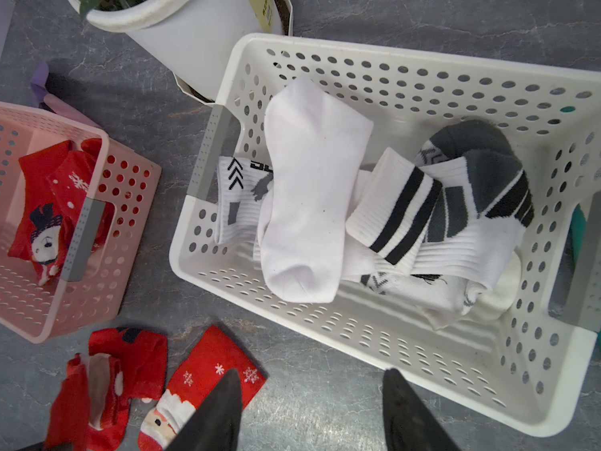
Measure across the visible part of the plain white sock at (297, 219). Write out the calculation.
Real size ≈ 16.1 cm
Opposite edges: (281, 297), (325, 92)
Apparent size = √((325 − 281)² + (297 − 92)²) = 210 px
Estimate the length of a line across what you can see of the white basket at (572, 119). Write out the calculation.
Real size ≈ 20.6 cm
Opposite edges: (363, 359), (455, 55)
Apparent size = √((455 − 363)² + (359 − 55)²) = 318 px
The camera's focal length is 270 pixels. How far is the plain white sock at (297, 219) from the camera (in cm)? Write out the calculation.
Distance = focal length × real size / apparent size = 270 × 16.1 / 210 = 20.7 cm
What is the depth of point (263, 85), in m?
0.271
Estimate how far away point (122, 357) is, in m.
0.312
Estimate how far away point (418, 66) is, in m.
0.201
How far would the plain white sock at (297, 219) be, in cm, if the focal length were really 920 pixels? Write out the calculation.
Distance = focal length × real size / apparent size = 920 × 16.1 / 210 = 70.5 cm
